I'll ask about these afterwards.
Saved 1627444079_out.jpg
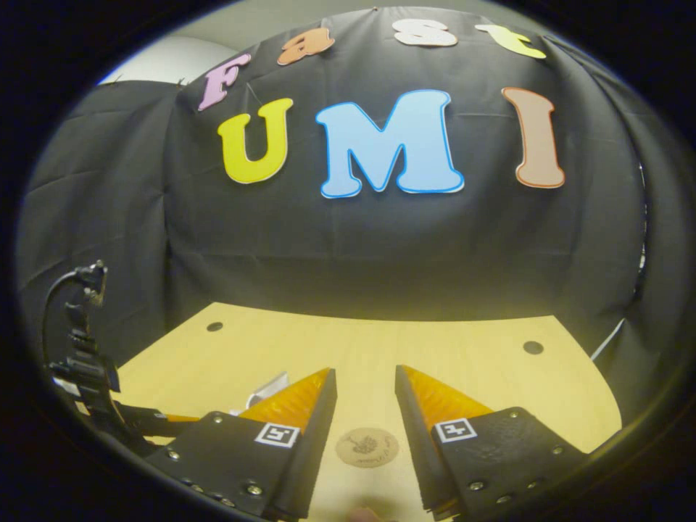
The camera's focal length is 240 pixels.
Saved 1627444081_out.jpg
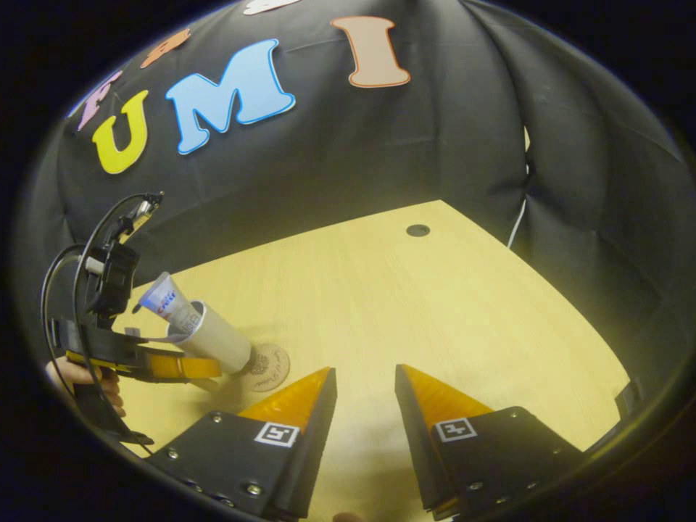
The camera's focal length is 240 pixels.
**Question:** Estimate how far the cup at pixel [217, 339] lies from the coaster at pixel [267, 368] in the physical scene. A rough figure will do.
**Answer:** 98 millimetres

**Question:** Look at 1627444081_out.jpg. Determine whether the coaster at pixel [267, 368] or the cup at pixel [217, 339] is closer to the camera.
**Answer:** The cup

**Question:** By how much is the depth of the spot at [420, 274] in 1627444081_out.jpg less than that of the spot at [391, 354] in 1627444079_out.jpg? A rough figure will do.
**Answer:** 62 millimetres

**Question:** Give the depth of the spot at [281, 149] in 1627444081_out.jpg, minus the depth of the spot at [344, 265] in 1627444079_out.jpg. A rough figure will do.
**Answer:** -120 millimetres

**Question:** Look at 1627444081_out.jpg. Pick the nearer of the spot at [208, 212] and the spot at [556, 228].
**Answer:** The spot at [556, 228]

